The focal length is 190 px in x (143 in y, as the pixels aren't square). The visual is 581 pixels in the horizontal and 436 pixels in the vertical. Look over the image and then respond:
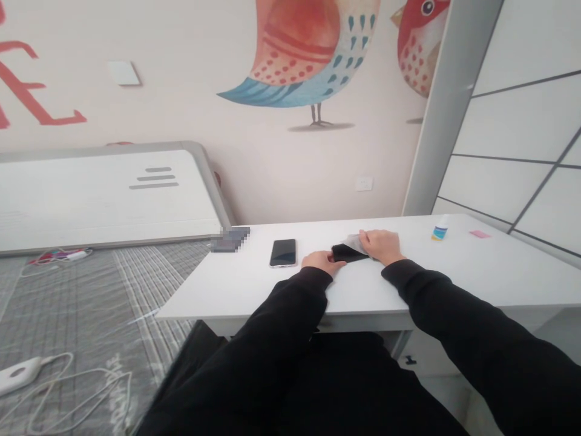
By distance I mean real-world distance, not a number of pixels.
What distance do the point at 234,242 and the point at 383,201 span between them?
878mm

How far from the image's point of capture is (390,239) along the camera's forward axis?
451mm

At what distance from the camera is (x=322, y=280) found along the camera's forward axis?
1.257 feet

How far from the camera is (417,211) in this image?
0.999 meters

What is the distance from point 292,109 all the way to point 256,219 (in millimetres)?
717

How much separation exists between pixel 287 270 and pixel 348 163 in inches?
31.04

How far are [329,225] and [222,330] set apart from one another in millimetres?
458

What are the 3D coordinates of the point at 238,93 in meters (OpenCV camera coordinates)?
(-0.201, -0.651, 0.797)

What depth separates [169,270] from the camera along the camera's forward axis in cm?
82.2

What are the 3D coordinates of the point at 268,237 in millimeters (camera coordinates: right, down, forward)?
(-69, 89, 649)

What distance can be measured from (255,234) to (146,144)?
2.438 feet

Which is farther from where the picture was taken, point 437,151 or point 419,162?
point 419,162

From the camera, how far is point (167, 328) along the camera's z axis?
546 millimetres

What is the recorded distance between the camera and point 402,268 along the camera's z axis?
0.376 m

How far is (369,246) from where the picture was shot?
1.468 feet

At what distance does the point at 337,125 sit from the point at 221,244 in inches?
32.57

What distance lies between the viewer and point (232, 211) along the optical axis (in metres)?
1.075

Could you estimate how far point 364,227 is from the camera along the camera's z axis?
58.5 cm

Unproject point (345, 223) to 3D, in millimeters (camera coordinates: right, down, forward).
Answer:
(180, 26, 611)
